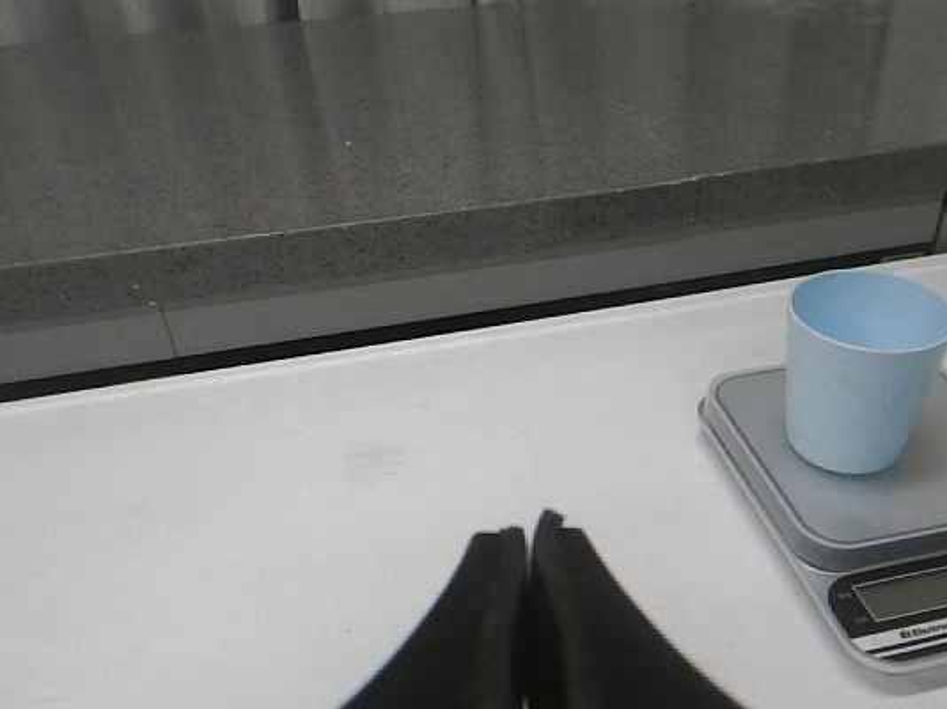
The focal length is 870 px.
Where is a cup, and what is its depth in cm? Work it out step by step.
Location: (869, 332)
Endpoints: (812, 463), (889, 275)
Apparent span = sqrt((889 - 812)^2 + (463 - 275)^2) = 203 px
Physical span ≈ 10.2 cm
Distance from the camera = focal length * physical span / apparent span = 870 * 10.2 / 203 = 43.7 cm
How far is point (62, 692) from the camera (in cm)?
39.8
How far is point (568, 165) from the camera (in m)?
0.642
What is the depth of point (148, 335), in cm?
59.4
